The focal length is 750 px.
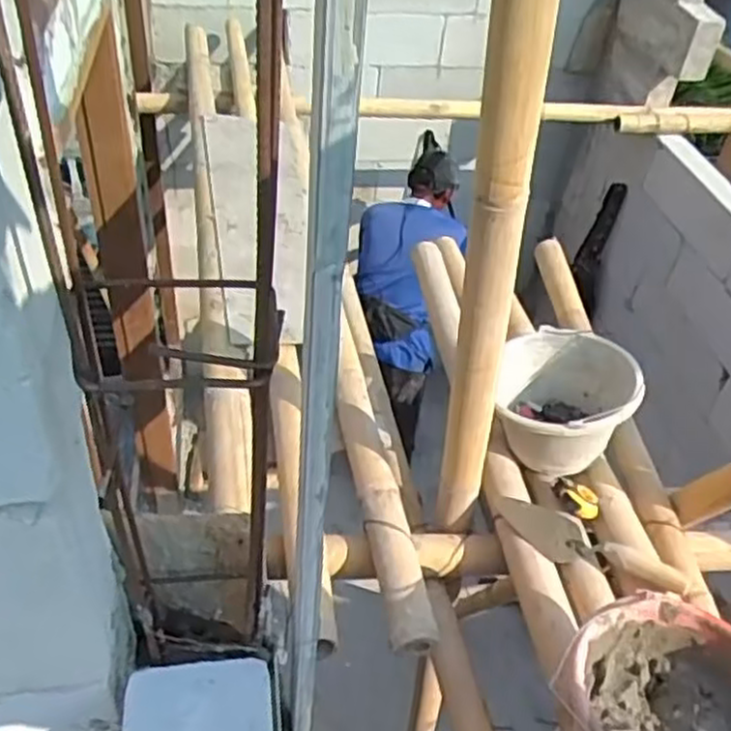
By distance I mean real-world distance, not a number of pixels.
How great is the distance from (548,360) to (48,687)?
0.966 m

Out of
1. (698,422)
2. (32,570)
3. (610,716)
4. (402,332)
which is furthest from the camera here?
(402,332)

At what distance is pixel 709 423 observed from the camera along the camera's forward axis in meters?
2.253

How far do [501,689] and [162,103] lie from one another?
86.68 inches

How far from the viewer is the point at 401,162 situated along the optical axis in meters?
2.828

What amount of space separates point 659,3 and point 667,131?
1.244ft

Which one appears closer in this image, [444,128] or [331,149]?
[331,149]

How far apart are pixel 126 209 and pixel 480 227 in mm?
1402

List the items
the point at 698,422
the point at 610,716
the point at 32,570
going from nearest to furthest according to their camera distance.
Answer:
the point at 32,570 → the point at 610,716 → the point at 698,422

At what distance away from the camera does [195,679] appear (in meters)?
0.517

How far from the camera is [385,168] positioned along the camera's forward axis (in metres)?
2.849

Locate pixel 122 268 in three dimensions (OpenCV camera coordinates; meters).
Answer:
(-0.678, -0.271, 2.095)

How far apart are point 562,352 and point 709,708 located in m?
0.589

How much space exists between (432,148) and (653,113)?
0.744 m

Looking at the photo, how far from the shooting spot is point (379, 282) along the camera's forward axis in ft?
8.036

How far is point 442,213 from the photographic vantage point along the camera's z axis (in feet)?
8.233

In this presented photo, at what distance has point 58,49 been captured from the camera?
4.129 feet

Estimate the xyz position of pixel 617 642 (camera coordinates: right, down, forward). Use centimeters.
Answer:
(30.9, 34.0, 92.3)

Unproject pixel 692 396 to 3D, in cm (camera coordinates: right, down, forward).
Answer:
(97.7, 9.4, 224.2)

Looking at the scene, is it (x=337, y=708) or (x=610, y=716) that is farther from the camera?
(x=337, y=708)

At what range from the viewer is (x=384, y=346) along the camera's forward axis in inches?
97.78

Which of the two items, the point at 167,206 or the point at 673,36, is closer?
the point at 673,36

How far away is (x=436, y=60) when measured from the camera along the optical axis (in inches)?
101.79
